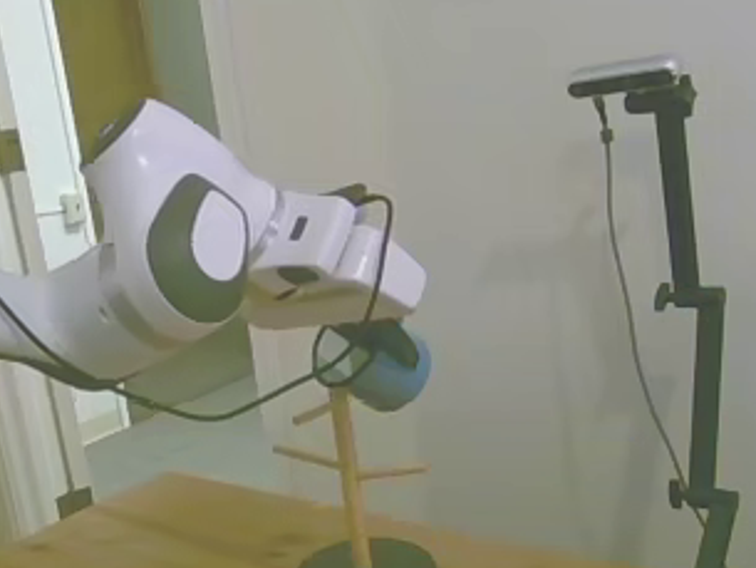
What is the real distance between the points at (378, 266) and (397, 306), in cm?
4.2
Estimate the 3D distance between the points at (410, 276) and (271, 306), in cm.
14.7
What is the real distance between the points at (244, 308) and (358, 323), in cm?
10.8
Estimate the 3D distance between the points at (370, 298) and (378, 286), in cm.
3.3
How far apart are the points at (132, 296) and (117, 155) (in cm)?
10.2
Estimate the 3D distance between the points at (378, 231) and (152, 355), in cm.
19.5
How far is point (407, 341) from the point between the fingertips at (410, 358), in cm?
2.3
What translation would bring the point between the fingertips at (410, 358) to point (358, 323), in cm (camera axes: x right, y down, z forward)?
-5.0, -3.0, -5.6
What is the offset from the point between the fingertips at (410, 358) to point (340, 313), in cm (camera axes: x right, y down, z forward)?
-6.6, -3.7, -8.1
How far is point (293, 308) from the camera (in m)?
0.834
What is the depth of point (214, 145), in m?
0.715
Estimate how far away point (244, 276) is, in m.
0.674
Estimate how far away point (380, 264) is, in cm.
73.6
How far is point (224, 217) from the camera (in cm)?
67.6
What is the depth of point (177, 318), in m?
0.650
